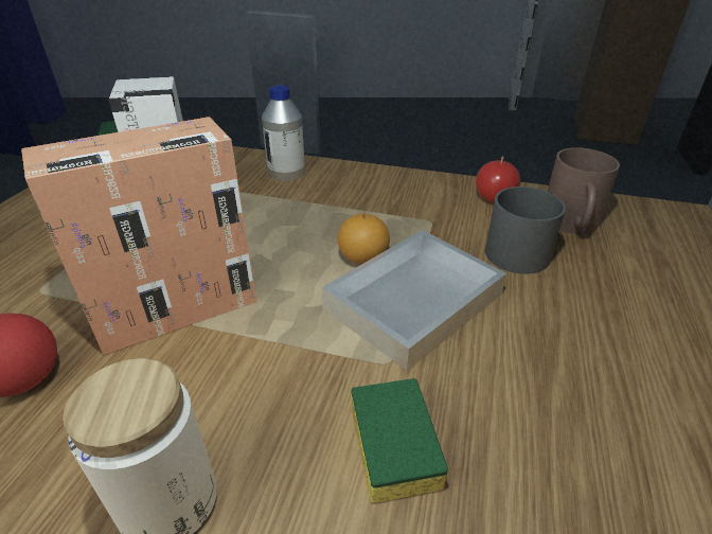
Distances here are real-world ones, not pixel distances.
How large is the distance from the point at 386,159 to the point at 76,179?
2.07 metres

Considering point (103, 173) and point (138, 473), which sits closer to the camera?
point (138, 473)

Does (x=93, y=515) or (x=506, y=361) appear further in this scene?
(x=506, y=361)

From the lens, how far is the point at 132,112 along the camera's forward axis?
571mm

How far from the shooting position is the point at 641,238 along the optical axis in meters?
0.67

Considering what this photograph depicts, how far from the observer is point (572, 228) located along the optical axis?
675 millimetres

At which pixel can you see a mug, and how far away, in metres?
(522, 235), 0.574 metres

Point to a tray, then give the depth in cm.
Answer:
[412,296], 56.6 cm

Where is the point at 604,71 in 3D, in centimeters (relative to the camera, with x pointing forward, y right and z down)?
(239.3, 123.2, -96.8)

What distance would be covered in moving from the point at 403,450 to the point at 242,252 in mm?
259

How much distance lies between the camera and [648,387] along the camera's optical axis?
1.522 ft

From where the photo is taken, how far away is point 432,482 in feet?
1.22

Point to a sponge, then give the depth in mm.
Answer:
[397,441], 387 mm

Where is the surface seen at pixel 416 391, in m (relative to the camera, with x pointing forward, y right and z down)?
(0.426, 0.053, 0.108)

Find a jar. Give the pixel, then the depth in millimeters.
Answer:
(142, 447), 287 millimeters

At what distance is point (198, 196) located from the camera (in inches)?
18.07

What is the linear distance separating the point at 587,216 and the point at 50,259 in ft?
2.23

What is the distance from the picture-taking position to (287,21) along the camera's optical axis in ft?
6.86

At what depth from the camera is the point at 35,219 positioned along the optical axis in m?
0.70

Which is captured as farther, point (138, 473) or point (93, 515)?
point (93, 515)

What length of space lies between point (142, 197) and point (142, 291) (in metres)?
0.10
